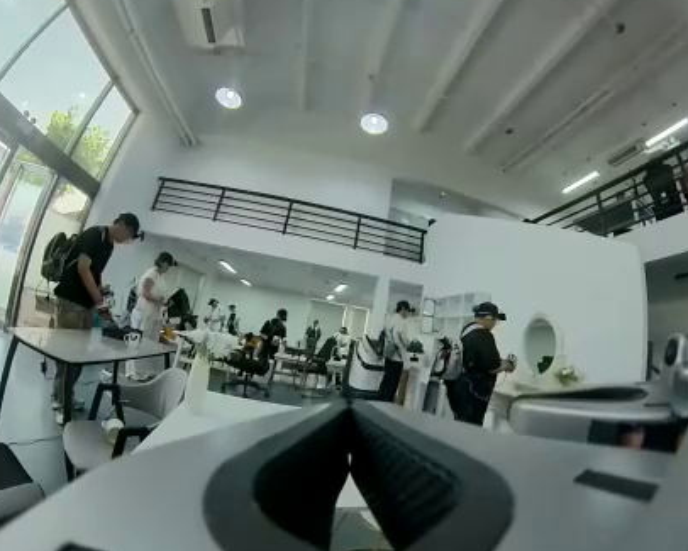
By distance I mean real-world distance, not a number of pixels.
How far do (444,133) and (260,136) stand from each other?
439.5 centimetres

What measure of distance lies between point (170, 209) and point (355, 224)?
13.168 feet

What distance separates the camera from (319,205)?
5.154m

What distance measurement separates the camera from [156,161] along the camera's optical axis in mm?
4530

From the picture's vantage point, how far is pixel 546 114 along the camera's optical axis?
414.3 cm

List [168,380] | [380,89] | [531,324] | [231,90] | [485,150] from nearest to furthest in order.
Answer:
1. [168,380]
2. [531,324]
3. [231,90]
4. [380,89]
5. [485,150]

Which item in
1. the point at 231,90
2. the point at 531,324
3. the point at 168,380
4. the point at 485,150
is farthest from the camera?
the point at 485,150

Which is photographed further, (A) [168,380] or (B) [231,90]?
(B) [231,90]

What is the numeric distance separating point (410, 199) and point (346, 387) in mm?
5042

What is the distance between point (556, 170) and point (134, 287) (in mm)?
9229

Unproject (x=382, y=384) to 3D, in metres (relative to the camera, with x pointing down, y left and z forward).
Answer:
(1.650, -0.579, 3.690)

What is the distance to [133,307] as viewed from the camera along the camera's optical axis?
8.342 ft

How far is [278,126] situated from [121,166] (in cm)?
348.0

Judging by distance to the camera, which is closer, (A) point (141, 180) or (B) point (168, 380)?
(B) point (168, 380)

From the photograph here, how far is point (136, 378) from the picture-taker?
2516mm

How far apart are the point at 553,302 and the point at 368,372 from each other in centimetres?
269.8

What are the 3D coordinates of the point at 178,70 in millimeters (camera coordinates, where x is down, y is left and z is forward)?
(-4191, 3357, 3832)

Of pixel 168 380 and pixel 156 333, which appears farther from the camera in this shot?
pixel 156 333

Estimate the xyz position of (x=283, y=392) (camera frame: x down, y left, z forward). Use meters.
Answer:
(1.825, 0.934, 3.724)

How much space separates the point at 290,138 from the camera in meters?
5.449

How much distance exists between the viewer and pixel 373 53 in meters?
3.714

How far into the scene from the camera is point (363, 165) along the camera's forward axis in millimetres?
5606

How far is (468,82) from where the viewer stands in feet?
13.358
